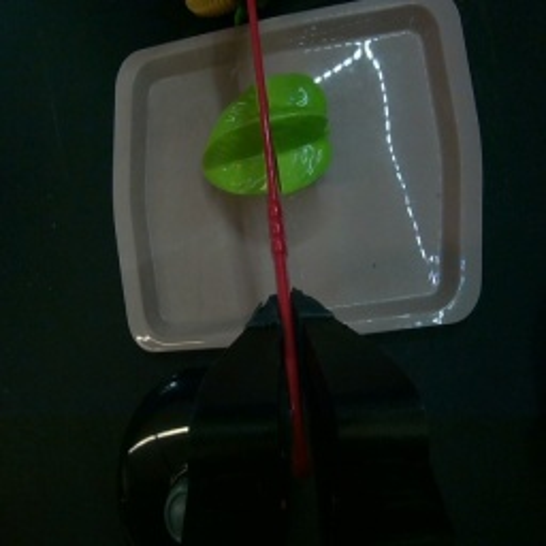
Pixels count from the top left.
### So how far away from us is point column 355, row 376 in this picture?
3.2 in

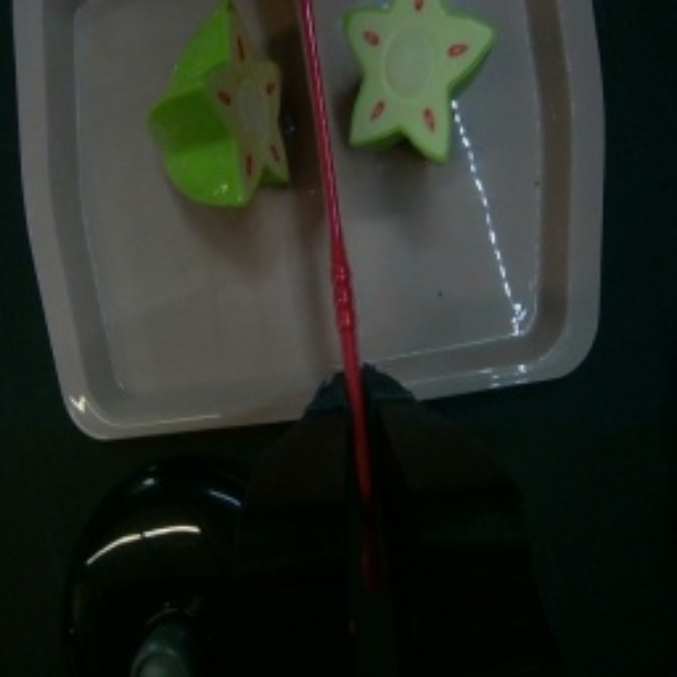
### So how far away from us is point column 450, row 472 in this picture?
3.2 in

